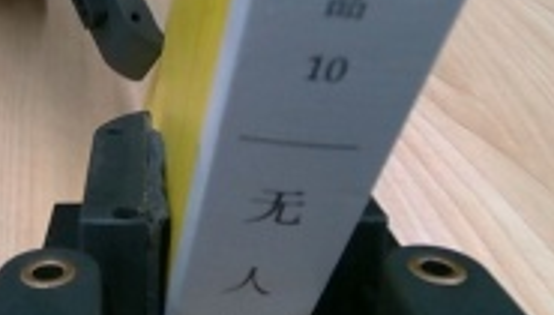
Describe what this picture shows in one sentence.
A close-up from a gripper camera shows a light grey book-like object with a yellow side and printed Chinese characters between dark gripper parts, with a light wood-grain surface behind.
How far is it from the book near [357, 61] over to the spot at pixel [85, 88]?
About 8.8 in.
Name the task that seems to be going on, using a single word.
Grasping
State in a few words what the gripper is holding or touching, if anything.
A grey and yellow book-like object
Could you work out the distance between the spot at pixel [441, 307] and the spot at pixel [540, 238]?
About 8.1 in.
